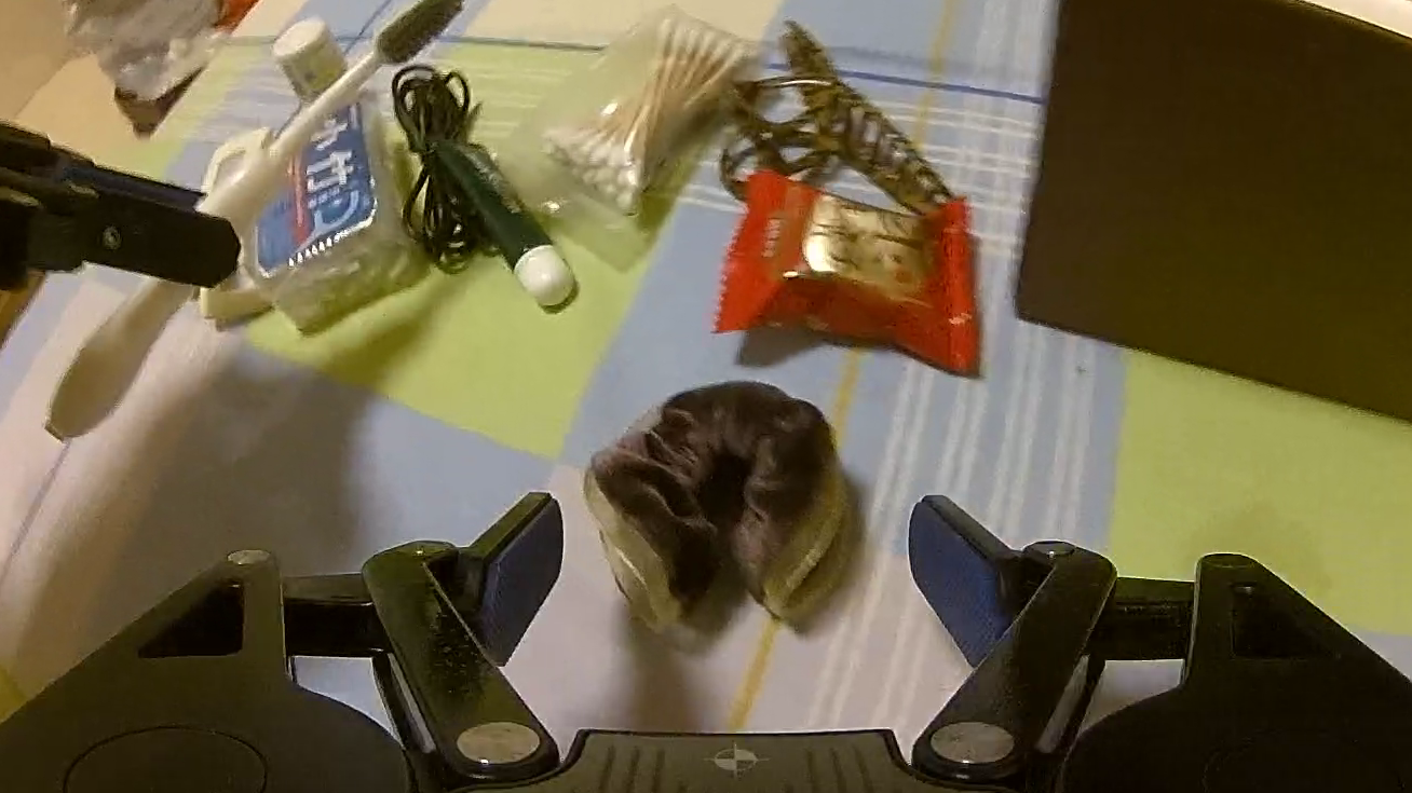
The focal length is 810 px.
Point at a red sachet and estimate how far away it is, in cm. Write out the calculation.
Location: (817, 259)
Opposite edges: (729, 250), (973, 288)
Size in the image = sqrt((973 - 729)**2 + (288 - 250)**2) = 247 px
Real size ~ 6.6 cm
Depth = focal length * real size / size in the image = 810 * 6.6 / 247 = 21.6 cm
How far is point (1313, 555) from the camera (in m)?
0.16
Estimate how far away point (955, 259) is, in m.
0.21
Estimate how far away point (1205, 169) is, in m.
0.14
